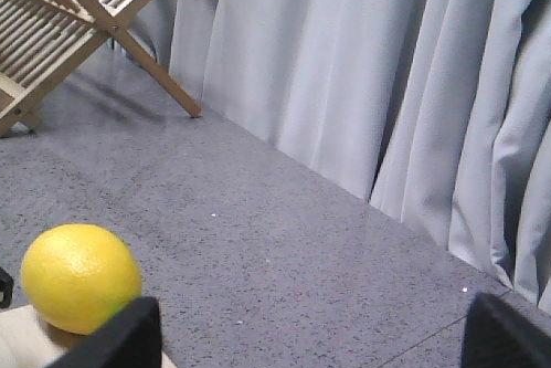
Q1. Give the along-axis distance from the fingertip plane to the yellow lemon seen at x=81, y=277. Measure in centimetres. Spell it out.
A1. Nineteen centimetres.

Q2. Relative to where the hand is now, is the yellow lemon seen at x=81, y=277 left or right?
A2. Left.

